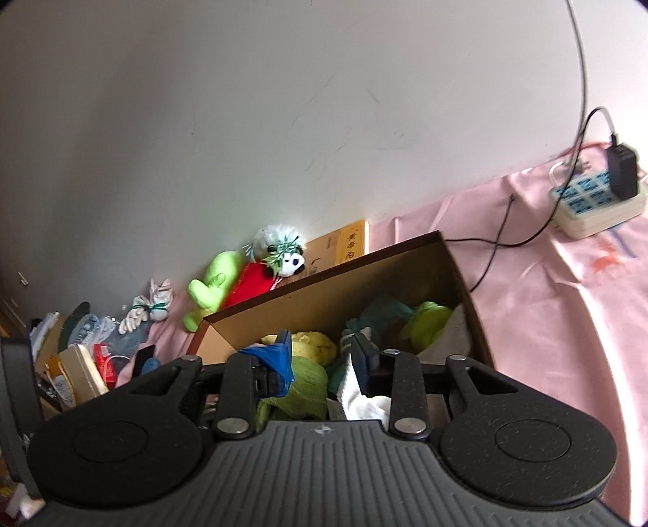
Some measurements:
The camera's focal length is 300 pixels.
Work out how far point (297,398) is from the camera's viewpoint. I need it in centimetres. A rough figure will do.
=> 24cm
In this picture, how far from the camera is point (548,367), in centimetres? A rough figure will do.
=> 22cm
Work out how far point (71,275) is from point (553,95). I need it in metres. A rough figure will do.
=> 1.49m
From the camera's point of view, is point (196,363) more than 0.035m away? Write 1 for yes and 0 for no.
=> 1
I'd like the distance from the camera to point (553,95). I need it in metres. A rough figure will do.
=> 0.37m
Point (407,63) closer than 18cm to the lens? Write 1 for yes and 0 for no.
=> 0
